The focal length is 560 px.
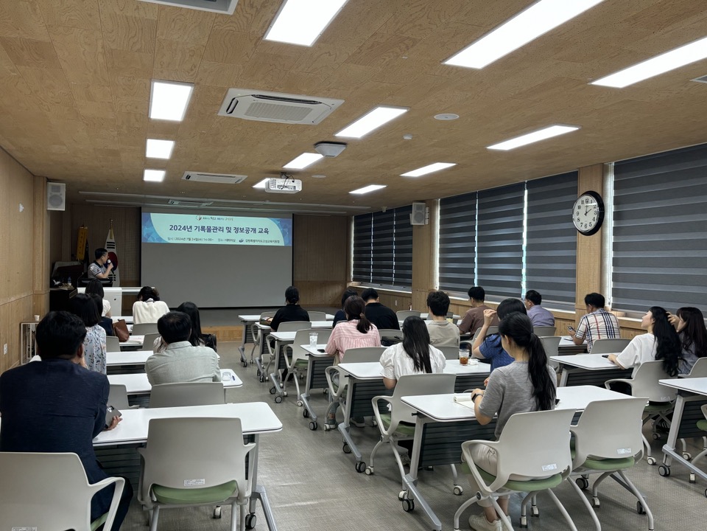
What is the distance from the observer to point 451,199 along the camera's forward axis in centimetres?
1108

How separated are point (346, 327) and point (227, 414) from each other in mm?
2360

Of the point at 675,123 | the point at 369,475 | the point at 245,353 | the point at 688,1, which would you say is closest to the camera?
the point at 688,1

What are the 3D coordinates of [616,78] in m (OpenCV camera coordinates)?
(1.86, -1.32, 3.98)

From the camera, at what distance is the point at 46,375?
224 cm

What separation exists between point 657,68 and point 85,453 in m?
4.05

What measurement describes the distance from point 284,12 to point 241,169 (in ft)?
16.9

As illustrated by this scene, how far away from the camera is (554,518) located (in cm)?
345

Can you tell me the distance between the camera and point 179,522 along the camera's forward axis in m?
3.35

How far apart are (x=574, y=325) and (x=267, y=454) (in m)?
5.03

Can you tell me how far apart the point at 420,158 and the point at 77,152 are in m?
4.19

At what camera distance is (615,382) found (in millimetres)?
5004

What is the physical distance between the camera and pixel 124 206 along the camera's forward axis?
14.3 meters

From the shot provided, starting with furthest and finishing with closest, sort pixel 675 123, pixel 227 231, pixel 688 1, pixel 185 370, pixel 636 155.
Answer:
pixel 227 231 > pixel 636 155 > pixel 675 123 > pixel 185 370 > pixel 688 1

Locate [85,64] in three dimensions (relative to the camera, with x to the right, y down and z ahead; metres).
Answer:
(-1.78, -1.33, 3.74)

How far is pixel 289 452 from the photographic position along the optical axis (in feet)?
15.0

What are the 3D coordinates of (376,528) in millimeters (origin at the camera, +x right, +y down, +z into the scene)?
(135, 1526, 3273)

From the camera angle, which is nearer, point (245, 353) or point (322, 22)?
point (322, 22)

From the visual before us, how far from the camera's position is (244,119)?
5.15 metres

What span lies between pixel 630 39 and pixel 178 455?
10.9 feet

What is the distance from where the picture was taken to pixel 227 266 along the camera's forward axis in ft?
47.5

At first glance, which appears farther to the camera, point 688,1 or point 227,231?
point 227,231

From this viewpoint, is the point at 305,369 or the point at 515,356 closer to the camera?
the point at 515,356
